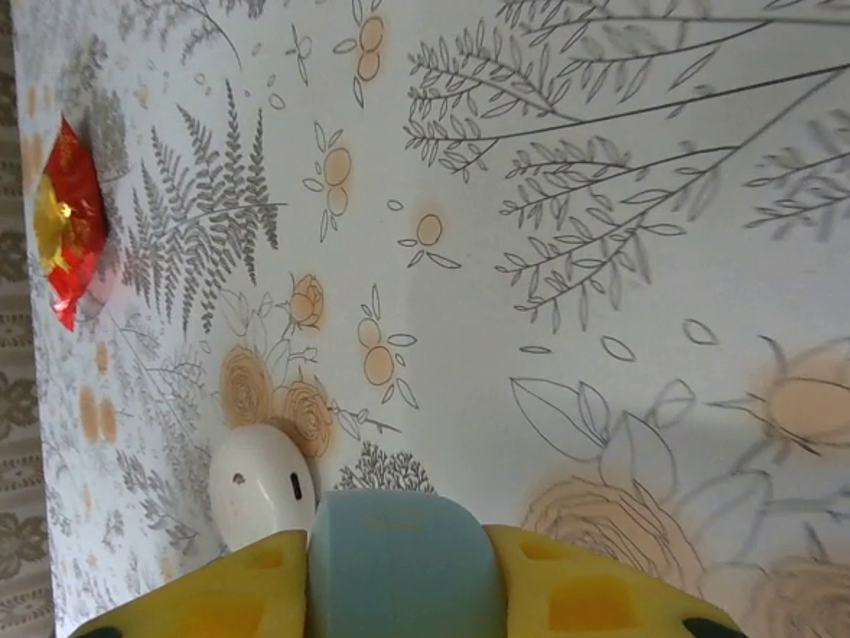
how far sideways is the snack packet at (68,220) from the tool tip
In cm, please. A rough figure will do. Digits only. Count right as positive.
-18
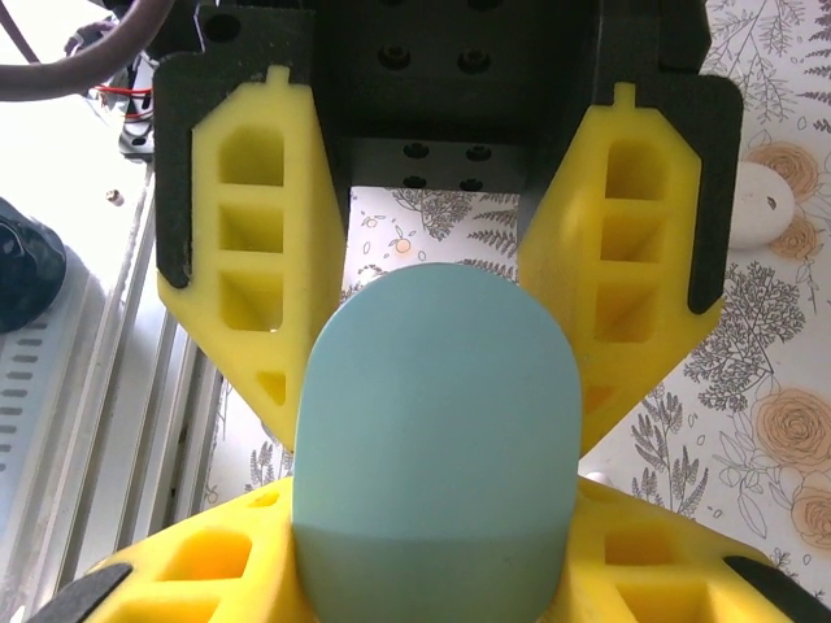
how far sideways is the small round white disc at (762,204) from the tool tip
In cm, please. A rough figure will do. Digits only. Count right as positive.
18
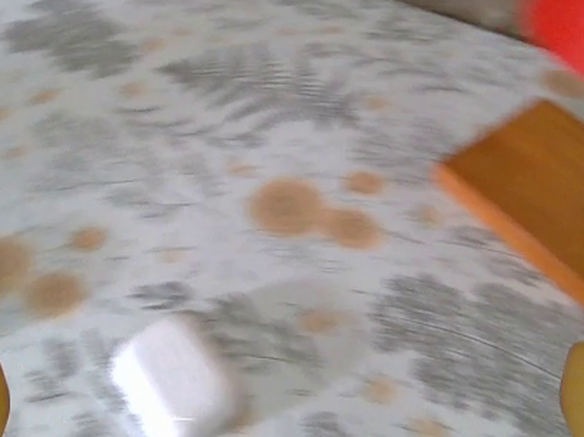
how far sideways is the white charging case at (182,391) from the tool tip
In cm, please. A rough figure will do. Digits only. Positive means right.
-4
